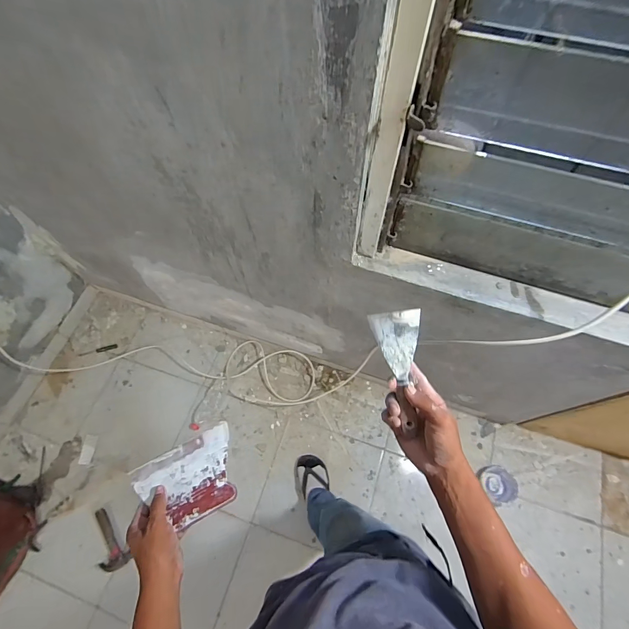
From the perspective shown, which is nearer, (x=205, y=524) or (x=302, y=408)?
(x=205, y=524)

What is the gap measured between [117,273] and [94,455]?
0.74 metres

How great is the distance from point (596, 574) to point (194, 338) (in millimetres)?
1759

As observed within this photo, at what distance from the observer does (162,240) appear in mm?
1004

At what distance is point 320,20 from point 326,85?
0.225 feet

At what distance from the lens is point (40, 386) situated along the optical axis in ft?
4.99

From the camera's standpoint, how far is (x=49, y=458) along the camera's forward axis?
140.6cm

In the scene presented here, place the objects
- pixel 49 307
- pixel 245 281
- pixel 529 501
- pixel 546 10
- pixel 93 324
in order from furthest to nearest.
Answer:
pixel 93 324 → pixel 49 307 → pixel 529 501 → pixel 245 281 → pixel 546 10

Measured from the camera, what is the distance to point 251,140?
22.42 inches

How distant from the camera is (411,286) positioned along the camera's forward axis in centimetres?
78.0

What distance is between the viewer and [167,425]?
1.46 m

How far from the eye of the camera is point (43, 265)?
1402mm

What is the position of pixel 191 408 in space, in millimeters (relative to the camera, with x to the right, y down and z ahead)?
(-519, 398, 1482)

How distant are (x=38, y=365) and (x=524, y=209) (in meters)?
1.83

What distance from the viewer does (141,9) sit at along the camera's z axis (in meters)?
0.44

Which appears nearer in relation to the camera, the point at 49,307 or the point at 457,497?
the point at 457,497

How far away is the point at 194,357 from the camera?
1.58 m

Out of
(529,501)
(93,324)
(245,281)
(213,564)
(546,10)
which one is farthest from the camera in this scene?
(93,324)

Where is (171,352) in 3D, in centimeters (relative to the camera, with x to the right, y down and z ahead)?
(-64.1, 16.9, 157.2)

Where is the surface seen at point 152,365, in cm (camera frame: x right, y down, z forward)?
(-71.5, 22.6, 154.8)

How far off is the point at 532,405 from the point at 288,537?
0.95 m

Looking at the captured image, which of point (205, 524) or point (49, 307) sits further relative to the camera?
point (49, 307)

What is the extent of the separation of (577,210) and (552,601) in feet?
1.79
